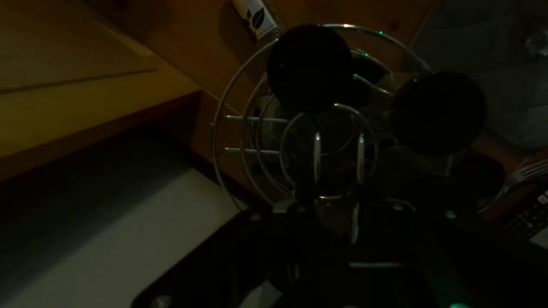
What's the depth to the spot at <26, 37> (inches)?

Approx. 10.6 in.

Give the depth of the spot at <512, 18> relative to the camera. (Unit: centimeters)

Approx. 33.7 cm.

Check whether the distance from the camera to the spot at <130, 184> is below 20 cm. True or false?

False.

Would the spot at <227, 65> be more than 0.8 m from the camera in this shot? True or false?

False.

